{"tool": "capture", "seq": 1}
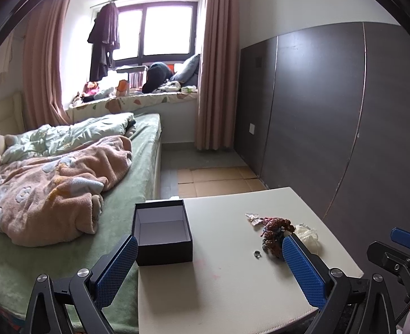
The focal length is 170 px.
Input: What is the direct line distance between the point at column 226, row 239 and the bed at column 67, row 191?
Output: around 384 millimeters
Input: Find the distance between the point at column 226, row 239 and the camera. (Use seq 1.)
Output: around 330 millimeters
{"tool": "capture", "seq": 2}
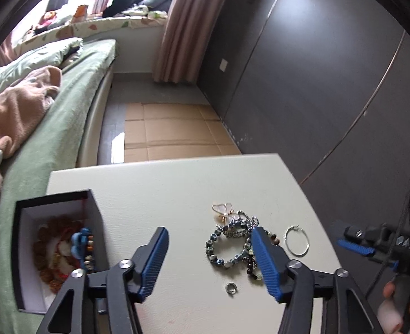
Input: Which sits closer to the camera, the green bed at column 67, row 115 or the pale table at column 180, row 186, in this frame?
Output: the pale table
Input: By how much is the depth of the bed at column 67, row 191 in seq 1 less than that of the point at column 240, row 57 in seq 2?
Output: 667 millimeters
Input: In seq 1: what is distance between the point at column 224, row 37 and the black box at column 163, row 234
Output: around 1761 millimeters
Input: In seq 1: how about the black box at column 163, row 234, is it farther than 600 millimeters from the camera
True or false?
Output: false
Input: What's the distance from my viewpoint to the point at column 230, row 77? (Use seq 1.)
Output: around 1566 millimeters
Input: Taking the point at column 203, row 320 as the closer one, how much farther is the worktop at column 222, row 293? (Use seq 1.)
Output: around 45 millimeters
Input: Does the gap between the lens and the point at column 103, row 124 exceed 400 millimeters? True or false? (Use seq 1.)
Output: true
